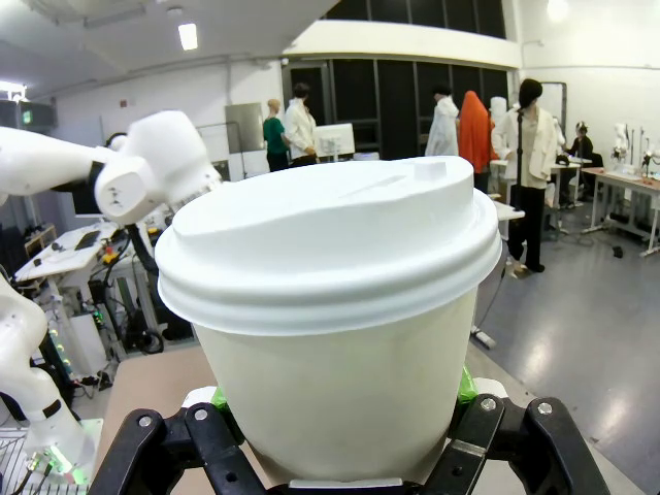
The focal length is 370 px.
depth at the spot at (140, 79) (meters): 5.1
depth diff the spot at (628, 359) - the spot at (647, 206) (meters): -1.7
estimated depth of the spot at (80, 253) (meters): 2.0
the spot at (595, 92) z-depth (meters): 4.3
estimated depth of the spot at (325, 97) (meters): 6.2
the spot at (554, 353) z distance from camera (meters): 2.1
